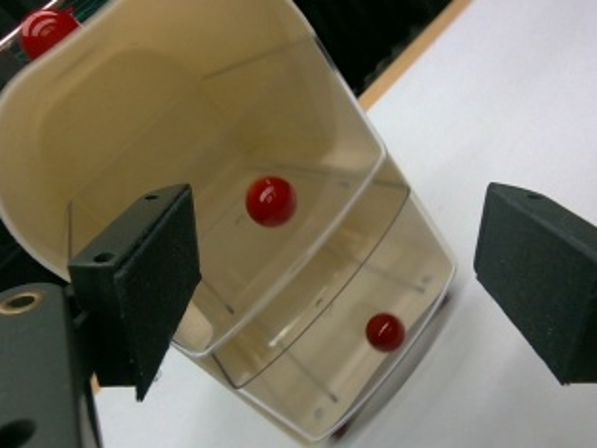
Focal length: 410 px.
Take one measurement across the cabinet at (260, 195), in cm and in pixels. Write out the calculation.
Physical size ≈ 19.8 cm
Endpoints: (49, 53), (435, 314)
Size in pixels = √((435 - 49)² + (314 - 53)²) = 466 px
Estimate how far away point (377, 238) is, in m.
0.281
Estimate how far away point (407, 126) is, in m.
0.421
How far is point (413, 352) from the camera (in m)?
0.235
